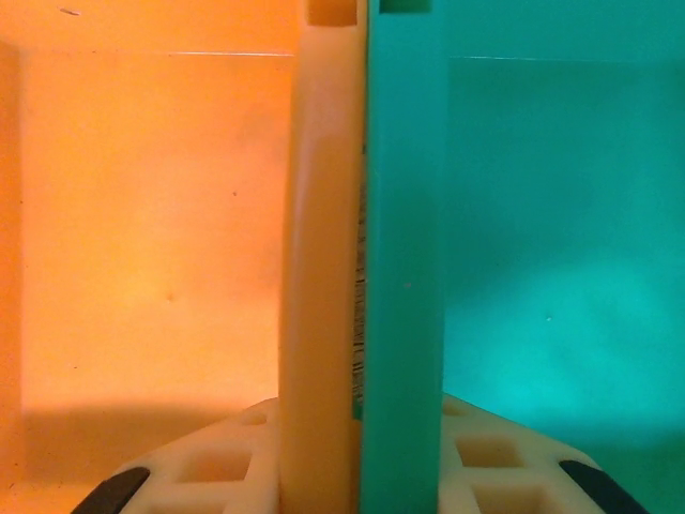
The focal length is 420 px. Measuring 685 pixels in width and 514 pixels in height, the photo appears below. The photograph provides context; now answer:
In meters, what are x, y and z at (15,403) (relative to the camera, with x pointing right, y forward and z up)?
(-0.109, 0.136, -0.048)

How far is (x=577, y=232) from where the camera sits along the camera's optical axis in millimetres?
131

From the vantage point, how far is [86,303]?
0.136 metres

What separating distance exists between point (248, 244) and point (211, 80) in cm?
5.3

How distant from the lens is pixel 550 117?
12.9 centimetres

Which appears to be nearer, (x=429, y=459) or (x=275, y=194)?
(x=429, y=459)

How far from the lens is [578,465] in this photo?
61 mm

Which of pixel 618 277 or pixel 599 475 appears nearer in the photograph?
pixel 599 475

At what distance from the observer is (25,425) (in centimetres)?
13.7

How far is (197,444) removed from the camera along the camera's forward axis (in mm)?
68

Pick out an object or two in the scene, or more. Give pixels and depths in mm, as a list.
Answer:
- green bin [405, 214]: 55 mm
- orange bin [321, 214]: 56 mm

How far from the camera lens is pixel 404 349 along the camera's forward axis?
0.054m

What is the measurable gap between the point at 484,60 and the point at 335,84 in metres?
0.092

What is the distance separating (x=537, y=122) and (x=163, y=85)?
0.386 feet

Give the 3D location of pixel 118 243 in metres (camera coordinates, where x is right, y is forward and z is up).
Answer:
(-0.074, 0.135, 0.004)

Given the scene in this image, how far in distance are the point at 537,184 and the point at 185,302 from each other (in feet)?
0.387

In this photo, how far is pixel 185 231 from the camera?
134mm
